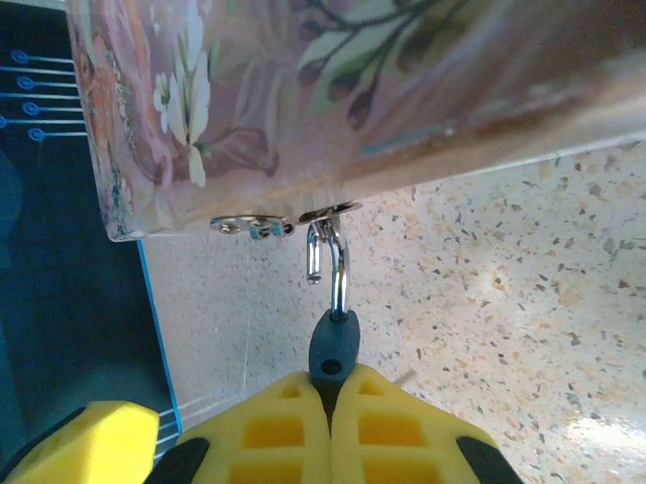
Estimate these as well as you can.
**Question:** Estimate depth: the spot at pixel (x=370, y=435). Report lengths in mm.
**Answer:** About 70 millimetres.

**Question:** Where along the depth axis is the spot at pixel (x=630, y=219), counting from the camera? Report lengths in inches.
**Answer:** About 3.6 inches.

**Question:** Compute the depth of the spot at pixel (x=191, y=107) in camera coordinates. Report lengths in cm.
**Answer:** About 8.0 centimetres.

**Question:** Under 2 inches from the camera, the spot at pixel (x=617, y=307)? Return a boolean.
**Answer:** False

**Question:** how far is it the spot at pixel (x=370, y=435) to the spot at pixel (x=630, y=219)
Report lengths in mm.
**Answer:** About 79 millimetres.

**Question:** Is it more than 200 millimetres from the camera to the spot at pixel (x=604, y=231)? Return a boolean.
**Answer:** False

